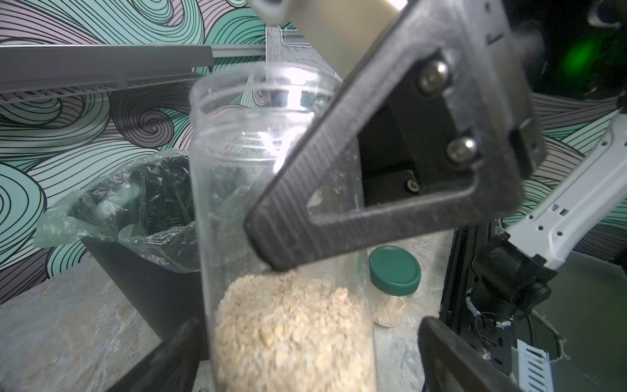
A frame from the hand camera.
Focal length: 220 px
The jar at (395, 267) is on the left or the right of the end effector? Right.
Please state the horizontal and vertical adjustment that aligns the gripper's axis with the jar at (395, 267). 136 millimeters to the right / 158 millimeters down.
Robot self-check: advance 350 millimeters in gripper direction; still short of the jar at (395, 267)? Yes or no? No.
